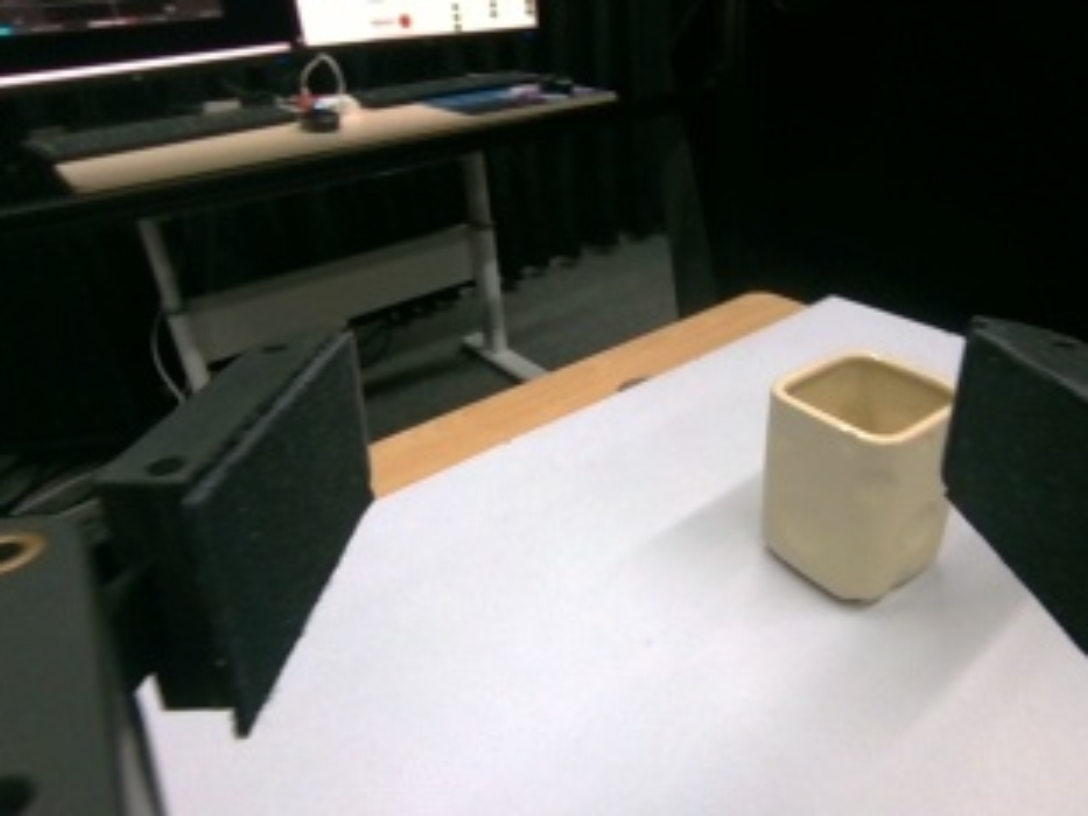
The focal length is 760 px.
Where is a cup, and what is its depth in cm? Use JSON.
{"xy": [858, 471], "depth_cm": 36.4}
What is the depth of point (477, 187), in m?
1.834
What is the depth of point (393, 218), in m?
2.157
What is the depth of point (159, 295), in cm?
166.3
